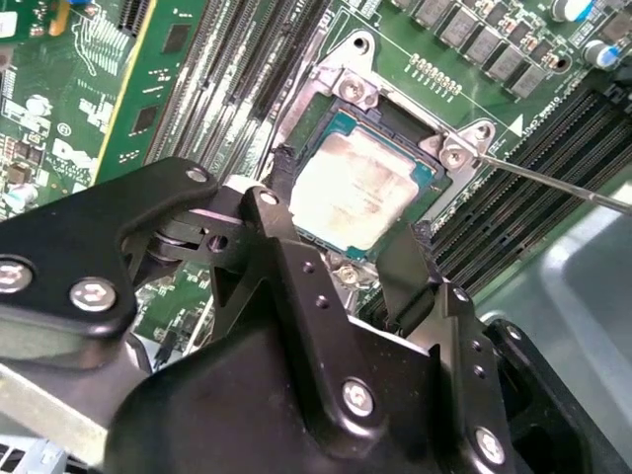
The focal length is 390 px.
Operator: How far into the scene is pixel (x=150, y=349), counting from the camera, in meters?
Robot: 0.216
Operator: Range to pixel (x=30, y=167), in meters?
Robot: 0.165
Operator: At what distance from the camera does pixel (x=360, y=394) appear, in meters?
Robot: 0.063
Operator: So how far away from us is pixel (x=310, y=416) in this picture, in meters?
Robot: 0.061
